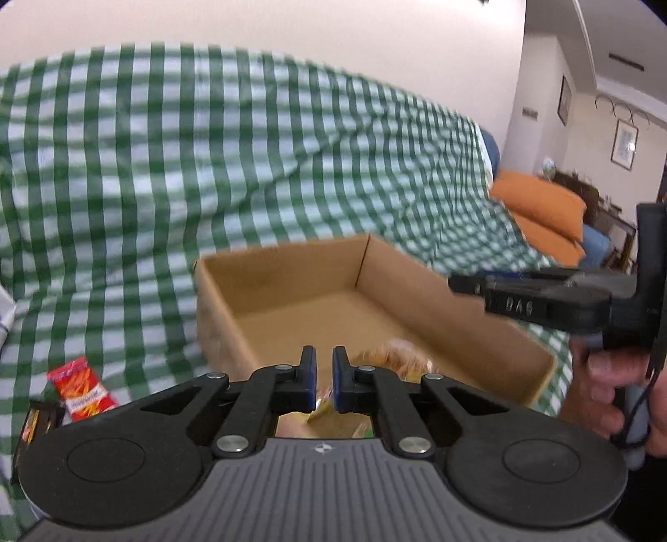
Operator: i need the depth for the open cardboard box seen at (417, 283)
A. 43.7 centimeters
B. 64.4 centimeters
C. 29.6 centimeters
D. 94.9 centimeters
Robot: A
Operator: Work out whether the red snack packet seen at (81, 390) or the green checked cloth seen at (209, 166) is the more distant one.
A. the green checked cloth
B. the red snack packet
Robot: A
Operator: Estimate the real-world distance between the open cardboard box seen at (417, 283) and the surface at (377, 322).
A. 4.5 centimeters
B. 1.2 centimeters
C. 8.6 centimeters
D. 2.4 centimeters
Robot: C
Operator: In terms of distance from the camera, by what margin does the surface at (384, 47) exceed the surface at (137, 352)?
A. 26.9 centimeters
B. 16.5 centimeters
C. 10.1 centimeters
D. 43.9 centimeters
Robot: D
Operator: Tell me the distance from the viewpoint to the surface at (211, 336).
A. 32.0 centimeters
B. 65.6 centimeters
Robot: A
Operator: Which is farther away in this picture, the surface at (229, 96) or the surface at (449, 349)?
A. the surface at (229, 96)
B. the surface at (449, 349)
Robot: A
